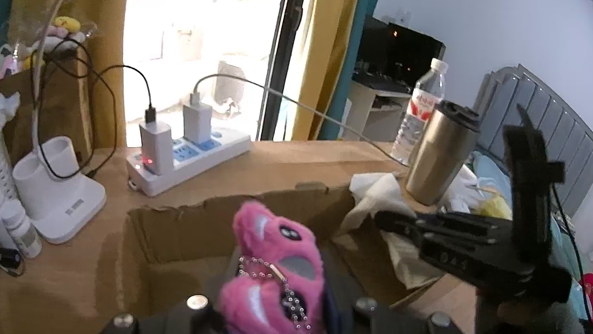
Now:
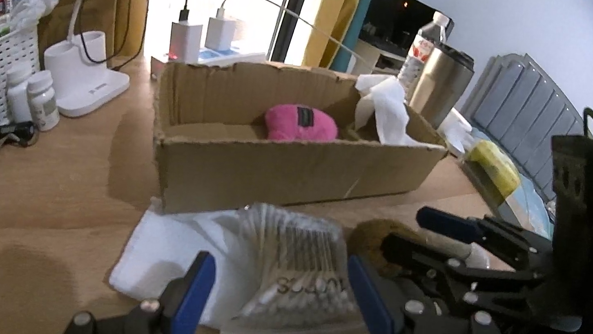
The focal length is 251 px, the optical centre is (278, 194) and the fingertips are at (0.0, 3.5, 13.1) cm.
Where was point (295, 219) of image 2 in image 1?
out of view
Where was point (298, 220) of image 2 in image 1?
out of view
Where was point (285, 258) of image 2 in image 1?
out of view
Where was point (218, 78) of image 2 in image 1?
[189, 218]
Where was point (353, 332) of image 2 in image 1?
out of view
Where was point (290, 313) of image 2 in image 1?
out of view
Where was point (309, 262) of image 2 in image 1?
out of view
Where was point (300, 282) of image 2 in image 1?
out of view
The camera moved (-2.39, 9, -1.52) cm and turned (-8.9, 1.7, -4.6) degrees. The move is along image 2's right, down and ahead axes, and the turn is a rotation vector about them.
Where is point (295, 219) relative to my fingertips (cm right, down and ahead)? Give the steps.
In image 1: out of view, so can't triangulate
Estimated depth ≈ 14.8 cm
Right of the camera = (x - centre x) × depth / focal length = (295 - 278) × 14.8 / 251 = 1.0 cm
Down from the camera = (y - centre y) × depth / focal length = (219 - 194) × 14.8 / 251 = 1.5 cm
Offset = (right, down, depth) - fingertips = (1.0, 1.5, 14.8) - (0.0, 3.5, 13.1) = (1.0, -2.0, 1.7) cm
Would closing now pinch that exact spot? no
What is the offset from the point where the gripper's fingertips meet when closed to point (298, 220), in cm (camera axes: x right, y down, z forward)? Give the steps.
In image 1: out of view, so can't triangulate
Estimated depth ≈ 14.8 cm
Right of the camera = (x - centre x) × depth / focal length = (298 - 278) × 14.8 / 251 = 1.2 cm
Down from the camera = (y - centre y) × depth / focal length = (220 - 194) × 14.8 / 251 = 1.5 cm
Offset = (right, down, depth) - fingertips = (1.2, 1.5, 14.8) - (0.0, 3.5, 13.1) = (1.2, -2.0, 1.7) cm
Would closing now pinch that exact spot? no
